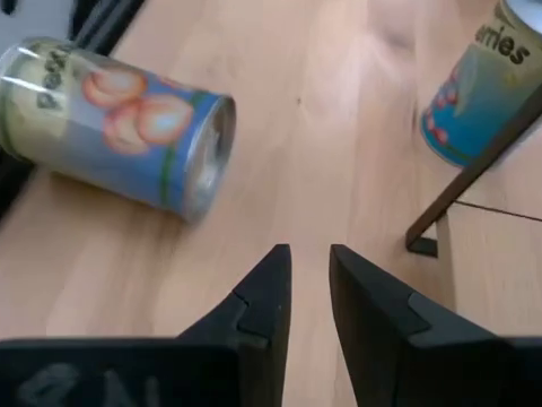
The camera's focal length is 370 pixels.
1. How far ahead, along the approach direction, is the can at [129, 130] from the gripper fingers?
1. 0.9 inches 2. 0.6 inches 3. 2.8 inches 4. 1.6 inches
3
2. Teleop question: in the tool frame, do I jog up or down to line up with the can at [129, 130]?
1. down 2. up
2
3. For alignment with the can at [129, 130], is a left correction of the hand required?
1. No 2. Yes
2
